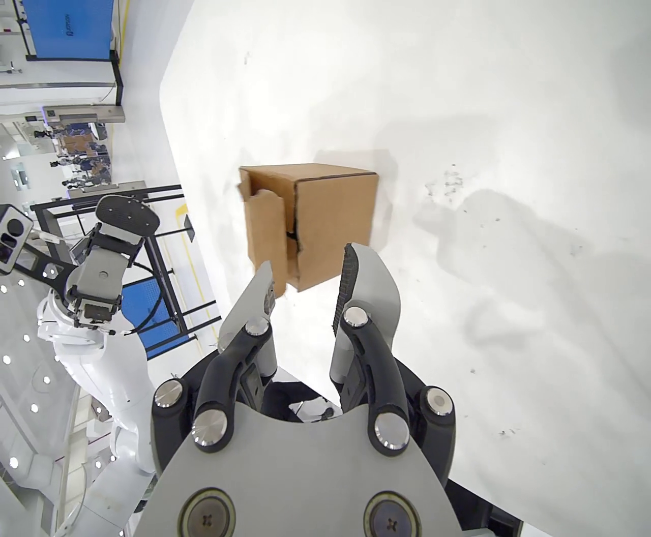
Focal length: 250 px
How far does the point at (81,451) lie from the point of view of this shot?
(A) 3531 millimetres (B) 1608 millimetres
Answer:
(A) 3531 millimetres
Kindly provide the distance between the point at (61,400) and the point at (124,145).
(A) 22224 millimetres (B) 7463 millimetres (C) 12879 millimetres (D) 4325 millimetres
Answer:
(D) 4325 millimetres
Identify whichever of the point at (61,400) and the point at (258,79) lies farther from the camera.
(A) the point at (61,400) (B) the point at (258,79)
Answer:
(A) the point at (61,400)
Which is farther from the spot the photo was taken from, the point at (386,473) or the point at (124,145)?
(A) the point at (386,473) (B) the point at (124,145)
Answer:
(B) the point at (124,145)
